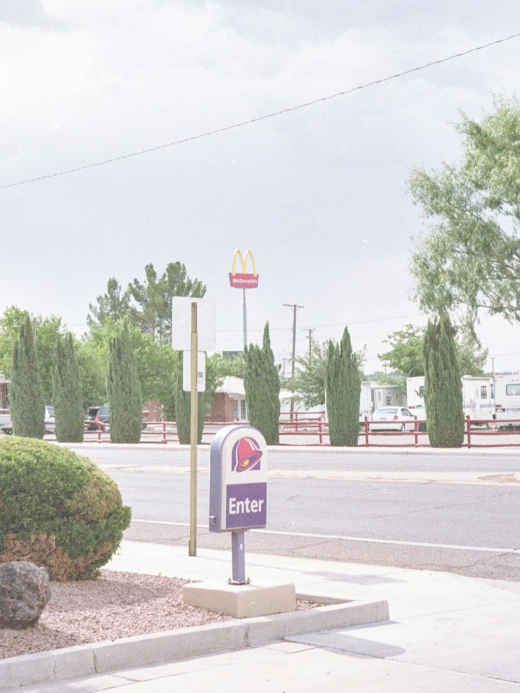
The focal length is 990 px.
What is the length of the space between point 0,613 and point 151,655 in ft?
3.51

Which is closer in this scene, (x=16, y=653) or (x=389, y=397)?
(x=16, y=653)

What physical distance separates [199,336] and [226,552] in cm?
267

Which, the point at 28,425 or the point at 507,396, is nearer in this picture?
the point at 28,425

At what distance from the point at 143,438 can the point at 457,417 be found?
1973 cm

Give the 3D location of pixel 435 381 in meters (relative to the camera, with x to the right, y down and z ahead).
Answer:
(5.97, 1.18, 33.78)

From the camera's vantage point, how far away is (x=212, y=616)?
738 centimetres

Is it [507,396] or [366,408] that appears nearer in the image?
[507,396]

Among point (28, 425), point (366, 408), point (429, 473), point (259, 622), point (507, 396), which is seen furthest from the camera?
point (366, 408)

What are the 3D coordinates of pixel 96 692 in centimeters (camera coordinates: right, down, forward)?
(-96, 203, 581)

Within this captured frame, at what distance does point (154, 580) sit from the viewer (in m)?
9.04

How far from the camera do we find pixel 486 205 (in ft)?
80.9

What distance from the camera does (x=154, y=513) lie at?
1613 cm

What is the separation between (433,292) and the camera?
25719 millimetres

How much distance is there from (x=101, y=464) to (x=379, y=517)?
45.3 ft

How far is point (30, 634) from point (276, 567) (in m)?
4.07

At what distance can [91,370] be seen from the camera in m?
72.4

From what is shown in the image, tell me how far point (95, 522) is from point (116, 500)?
0.92 feet

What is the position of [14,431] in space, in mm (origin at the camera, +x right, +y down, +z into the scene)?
(-11102, 3841, 44712)

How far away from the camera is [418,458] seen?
2861 centimetres

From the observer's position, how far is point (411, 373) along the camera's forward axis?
74053mm

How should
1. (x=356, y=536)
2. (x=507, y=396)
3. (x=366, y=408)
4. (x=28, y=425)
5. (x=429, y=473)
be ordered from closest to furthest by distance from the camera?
(x=356, y=536), (x=429, y=473), (x=28, y=425), (x=507, y=396), (x=366, y=408)

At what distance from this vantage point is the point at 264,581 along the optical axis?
7891mm
